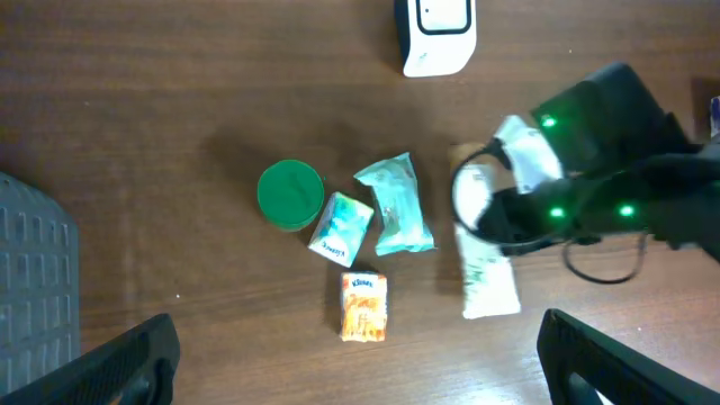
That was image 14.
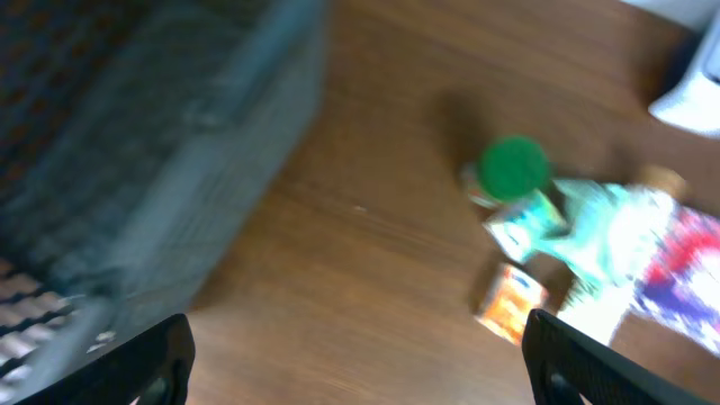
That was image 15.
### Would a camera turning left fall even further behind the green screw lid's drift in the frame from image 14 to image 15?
Yes.

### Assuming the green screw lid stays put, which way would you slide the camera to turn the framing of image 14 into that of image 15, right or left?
Left.

